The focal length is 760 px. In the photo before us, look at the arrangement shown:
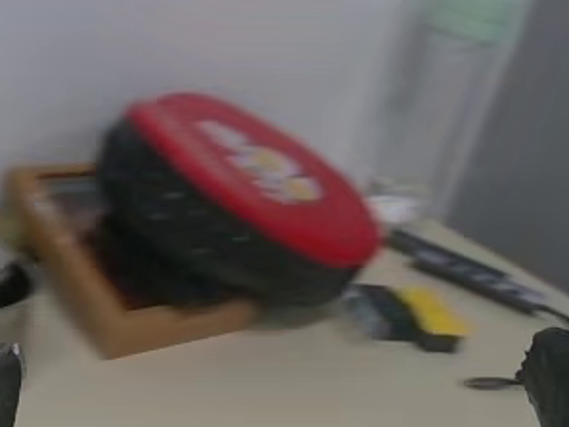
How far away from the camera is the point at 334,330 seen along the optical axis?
608mm

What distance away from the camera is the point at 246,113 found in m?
0.688

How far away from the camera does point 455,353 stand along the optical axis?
2.052 feet

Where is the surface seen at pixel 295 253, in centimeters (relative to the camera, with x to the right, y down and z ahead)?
(0.7, 2.8, 52.0)

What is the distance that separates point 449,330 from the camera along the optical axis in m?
0.620

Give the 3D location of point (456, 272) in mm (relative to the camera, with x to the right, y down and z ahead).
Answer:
(169, 60, 772)

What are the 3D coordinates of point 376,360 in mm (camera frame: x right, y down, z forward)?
(69, 113, 579)

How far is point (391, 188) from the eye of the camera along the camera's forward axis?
2.828 ft

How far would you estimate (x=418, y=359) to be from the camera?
0.600 meters

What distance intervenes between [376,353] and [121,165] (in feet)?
0.809

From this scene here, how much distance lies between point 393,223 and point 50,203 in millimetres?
404

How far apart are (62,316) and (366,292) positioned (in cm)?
25.2

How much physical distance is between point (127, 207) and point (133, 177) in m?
0.020

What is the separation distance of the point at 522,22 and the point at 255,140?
0.497m

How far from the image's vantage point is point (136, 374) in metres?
0.481

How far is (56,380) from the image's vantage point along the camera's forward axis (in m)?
0.453

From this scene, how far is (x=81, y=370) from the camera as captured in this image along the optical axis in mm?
470
